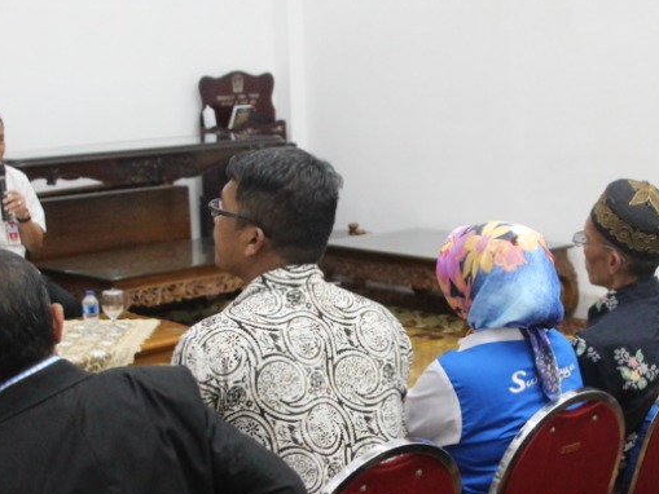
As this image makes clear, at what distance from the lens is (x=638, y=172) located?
687 centimetres

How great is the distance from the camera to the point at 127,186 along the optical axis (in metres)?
7.72

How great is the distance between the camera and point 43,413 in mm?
2034

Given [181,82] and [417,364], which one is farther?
[181,82]

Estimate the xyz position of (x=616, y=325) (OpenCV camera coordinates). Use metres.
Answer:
(0.64, 0.17, 3.05)

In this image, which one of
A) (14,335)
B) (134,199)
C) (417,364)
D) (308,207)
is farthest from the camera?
(134,199)

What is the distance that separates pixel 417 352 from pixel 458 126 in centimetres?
171

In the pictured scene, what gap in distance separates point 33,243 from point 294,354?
3456 millimetres

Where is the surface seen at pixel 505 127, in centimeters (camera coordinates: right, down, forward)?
(95, -65, 745)

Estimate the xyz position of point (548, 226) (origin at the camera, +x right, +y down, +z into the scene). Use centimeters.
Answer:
(117, -11, 732)

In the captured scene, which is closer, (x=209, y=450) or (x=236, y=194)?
(x=209, y=450)

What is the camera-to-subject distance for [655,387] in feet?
9.96

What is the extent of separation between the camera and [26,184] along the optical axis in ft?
19.8

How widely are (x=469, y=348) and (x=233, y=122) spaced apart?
5.38 metres

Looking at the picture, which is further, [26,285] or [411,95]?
[411,95]

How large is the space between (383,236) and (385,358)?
5.12 metres

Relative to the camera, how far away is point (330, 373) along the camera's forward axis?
260 cm

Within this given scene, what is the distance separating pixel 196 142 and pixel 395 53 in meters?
1.27

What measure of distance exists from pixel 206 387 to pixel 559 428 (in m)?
0.65

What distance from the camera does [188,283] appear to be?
706 cm

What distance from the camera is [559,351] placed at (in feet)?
9.13

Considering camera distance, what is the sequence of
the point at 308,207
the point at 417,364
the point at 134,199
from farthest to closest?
the point at 134,199
the point at 417,364
the point at 308,207

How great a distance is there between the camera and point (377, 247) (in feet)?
24.4
